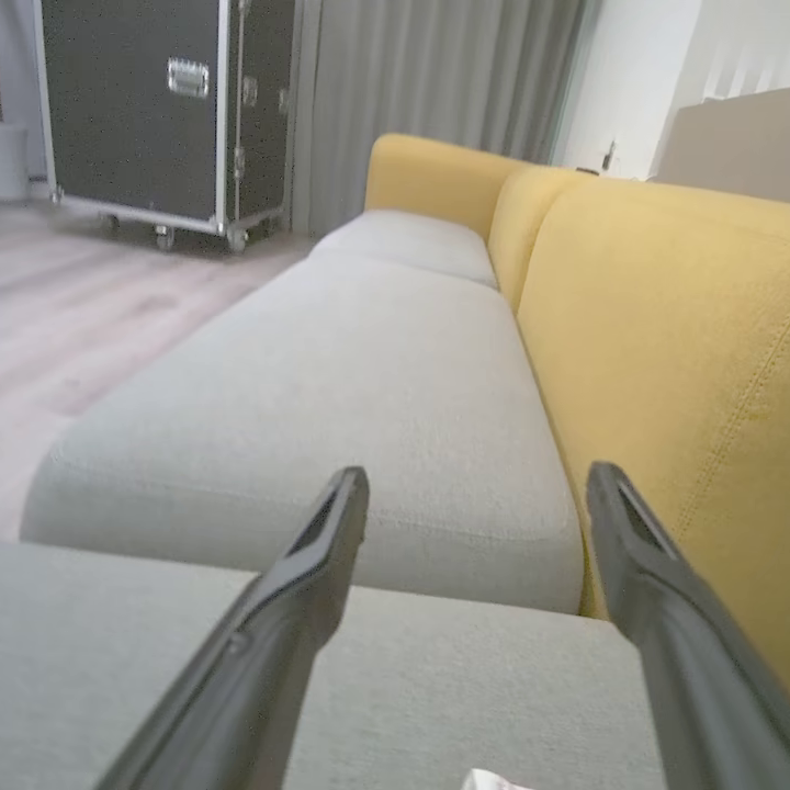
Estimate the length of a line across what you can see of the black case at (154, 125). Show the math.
Real span ≈ 107.0 cm
Edge pixels: (45, 125), (289, 125)
Apparent span = 289 - 45 = 244 px
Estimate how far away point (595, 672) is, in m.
0.361
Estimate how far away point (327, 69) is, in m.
2.955
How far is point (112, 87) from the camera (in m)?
2.014
